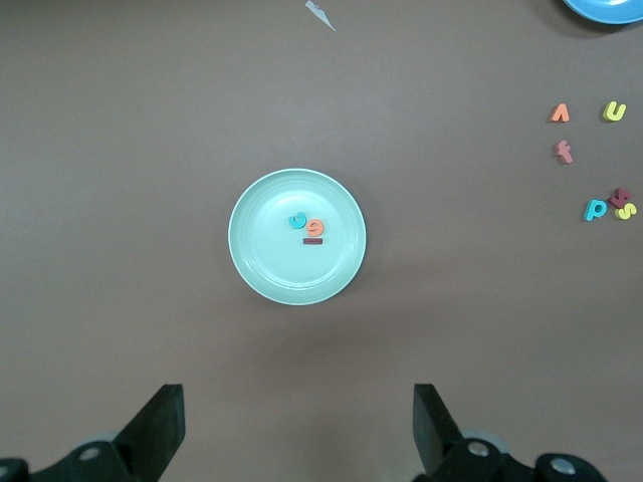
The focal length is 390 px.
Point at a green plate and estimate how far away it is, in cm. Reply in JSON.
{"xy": [291, 271], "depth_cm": 58.1}
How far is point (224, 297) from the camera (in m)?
0.596
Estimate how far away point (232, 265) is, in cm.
58.9
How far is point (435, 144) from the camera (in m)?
0.559
